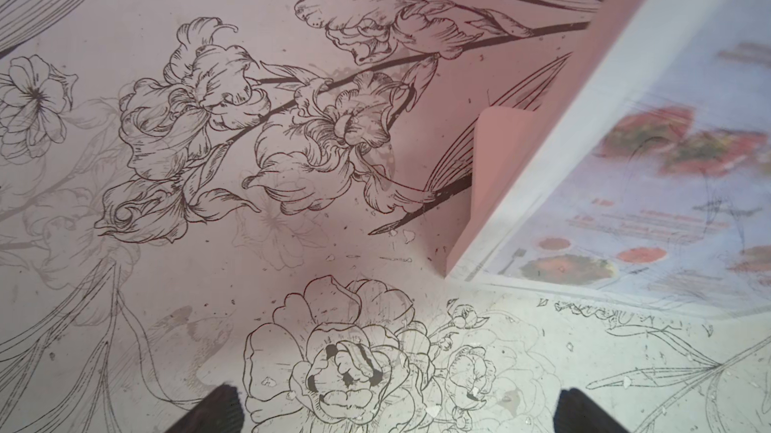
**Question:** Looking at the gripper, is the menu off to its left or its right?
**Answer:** right

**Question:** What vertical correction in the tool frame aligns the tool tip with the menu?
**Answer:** up 2.0in

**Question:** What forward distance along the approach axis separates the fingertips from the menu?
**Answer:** around 0.7in

